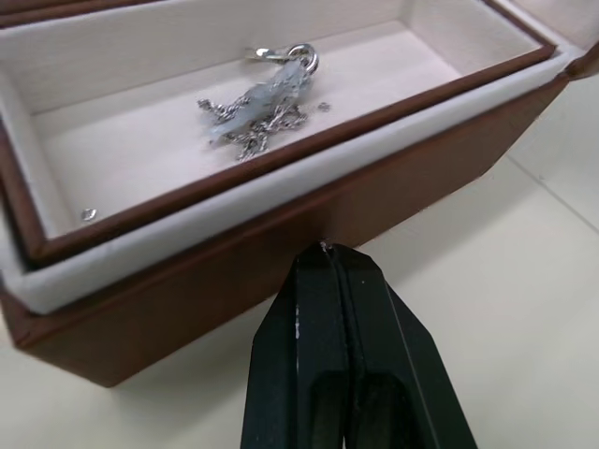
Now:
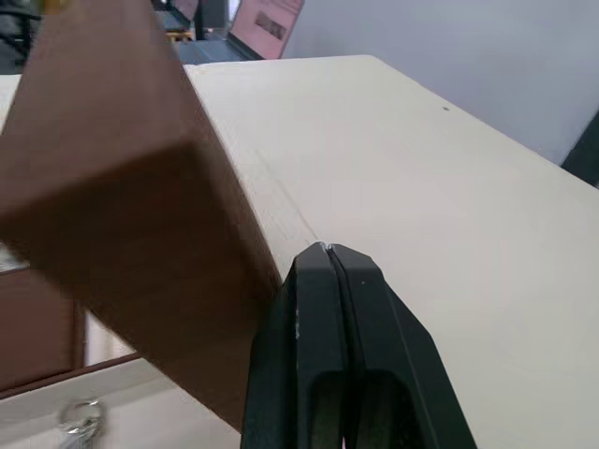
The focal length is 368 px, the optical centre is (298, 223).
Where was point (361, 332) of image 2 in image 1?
on the gripper
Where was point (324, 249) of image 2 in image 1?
on the gripper
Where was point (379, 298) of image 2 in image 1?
on the gripper
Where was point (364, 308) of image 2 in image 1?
on the gripper
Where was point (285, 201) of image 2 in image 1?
out of view
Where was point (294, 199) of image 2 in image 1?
out of view
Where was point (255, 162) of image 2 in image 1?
out of view
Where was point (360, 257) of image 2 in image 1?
on the gripper
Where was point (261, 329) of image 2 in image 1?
on the gripper
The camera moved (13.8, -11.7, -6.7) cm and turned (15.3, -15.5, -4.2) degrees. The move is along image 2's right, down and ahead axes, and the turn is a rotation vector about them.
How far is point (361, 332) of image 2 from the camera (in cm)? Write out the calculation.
In image 1: it moves with the camera, so can't triangulate
Depth by eye ≈ 6.2 cm
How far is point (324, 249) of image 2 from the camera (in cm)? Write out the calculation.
In image 1: it moves with the camera, so can't triangulate
Depth by eye ≈ 8.6 cm
